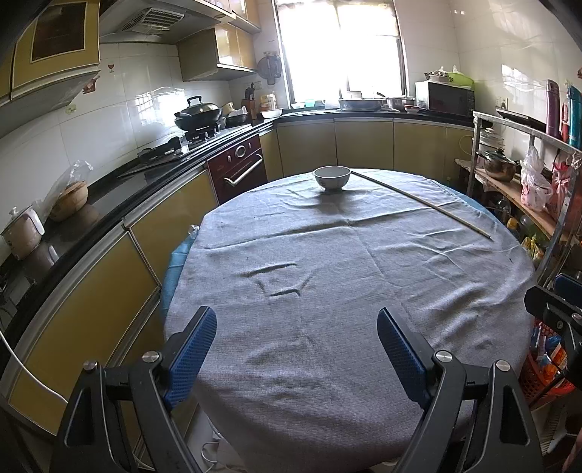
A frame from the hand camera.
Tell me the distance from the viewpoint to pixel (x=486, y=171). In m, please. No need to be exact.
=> 0.79 m.
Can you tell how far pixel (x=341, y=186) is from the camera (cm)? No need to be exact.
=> 69 cm.
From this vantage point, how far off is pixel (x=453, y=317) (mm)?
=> 276 mm.
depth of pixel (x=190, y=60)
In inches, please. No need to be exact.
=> 46 in.
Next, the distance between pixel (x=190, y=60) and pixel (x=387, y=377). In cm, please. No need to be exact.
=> 190 cm.
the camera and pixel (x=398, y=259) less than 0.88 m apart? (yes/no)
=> Yes.
